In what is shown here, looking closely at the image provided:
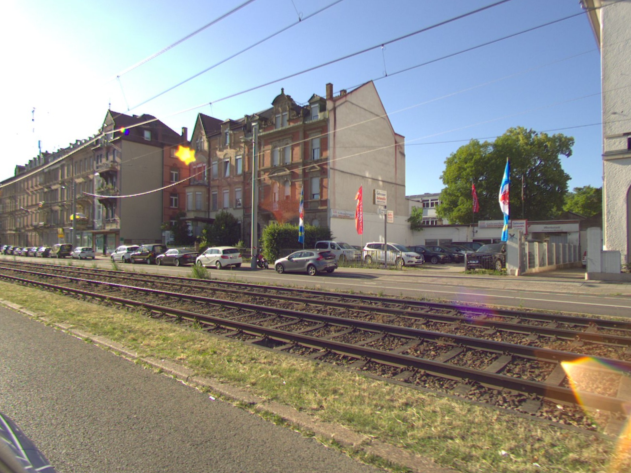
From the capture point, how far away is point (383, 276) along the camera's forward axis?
71.9 feet

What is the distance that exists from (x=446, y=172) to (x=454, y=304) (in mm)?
50427

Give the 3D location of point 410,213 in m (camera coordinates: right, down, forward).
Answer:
(11.48, -2.73, 47.40)

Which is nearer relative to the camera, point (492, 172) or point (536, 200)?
point (492, 172)

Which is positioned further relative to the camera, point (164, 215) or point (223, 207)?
point (164, 215)

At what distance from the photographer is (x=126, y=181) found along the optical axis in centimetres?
5242

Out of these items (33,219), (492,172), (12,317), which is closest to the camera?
(12,317)

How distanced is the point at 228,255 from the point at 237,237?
15.5 m

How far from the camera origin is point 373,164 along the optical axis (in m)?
41.6

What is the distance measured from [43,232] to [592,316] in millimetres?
83716

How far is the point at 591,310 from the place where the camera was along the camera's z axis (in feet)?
30.3

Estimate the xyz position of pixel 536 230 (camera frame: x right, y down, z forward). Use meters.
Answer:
(21.84, -0.55, 38.59)

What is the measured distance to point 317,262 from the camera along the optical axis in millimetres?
22380

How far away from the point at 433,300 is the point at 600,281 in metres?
11.4

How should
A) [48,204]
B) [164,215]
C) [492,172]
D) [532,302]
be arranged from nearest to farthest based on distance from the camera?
1. [532,302]
2. [492,172]
3. [164,215]
4. [48,204]

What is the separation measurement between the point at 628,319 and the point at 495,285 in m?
9.57

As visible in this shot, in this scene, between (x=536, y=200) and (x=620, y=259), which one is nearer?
(x=620, y=259)

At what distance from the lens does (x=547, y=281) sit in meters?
17.7

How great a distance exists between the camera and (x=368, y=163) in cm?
4087

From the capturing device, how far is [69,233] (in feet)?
210

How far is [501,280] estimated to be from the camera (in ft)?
61.0

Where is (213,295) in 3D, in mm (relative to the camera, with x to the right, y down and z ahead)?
(-3046, 1713, 12000)

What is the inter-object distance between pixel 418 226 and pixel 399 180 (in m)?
5.77
